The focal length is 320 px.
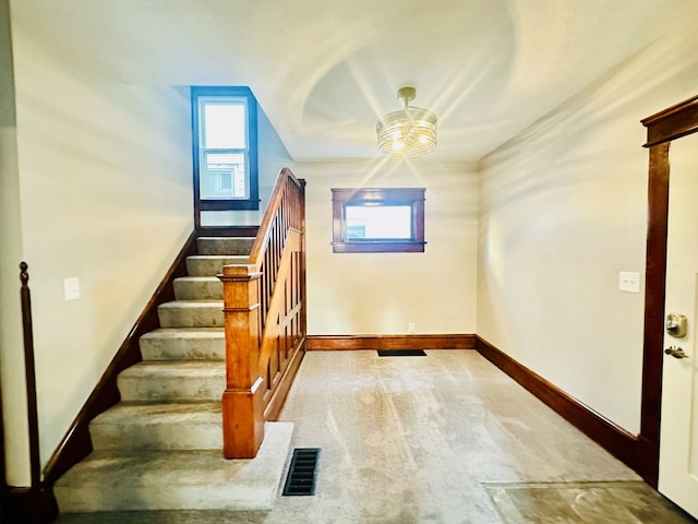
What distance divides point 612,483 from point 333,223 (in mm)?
3546

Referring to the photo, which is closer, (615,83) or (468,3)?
(468,3)

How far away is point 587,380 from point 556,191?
59.9 inches

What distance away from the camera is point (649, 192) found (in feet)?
6.24

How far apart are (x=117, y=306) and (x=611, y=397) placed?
353cm

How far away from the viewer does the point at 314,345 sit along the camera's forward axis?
14.3 ft

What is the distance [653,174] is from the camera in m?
1.87

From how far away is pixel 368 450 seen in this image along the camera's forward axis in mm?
2182

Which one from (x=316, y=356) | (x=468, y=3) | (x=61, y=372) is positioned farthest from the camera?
(x=316, y=356)

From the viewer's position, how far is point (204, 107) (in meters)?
4.25

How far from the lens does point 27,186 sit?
1646 mm

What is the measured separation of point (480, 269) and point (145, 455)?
3.98 metres

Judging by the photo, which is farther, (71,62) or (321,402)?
(321,402)

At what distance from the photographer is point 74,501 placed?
5.62ft

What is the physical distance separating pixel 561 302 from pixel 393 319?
2.14 metres

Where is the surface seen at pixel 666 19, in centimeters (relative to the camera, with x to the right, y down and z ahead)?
(164, -125, 164)

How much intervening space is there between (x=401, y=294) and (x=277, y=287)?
218cm

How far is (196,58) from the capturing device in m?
1.95

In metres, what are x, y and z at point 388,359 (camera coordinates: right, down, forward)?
(0.50, 1.23, 3.99)

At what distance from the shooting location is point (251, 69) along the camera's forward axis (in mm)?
2043

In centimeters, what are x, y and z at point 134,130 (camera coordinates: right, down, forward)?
(-171, -105, 253)

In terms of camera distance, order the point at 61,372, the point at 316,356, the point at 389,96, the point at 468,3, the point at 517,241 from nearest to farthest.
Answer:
the point at 468,3 → the point at 61,372 → the point at 389,96 → the point at 517,241 → the point at 316,356

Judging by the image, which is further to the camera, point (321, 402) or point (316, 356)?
point (316, 356)
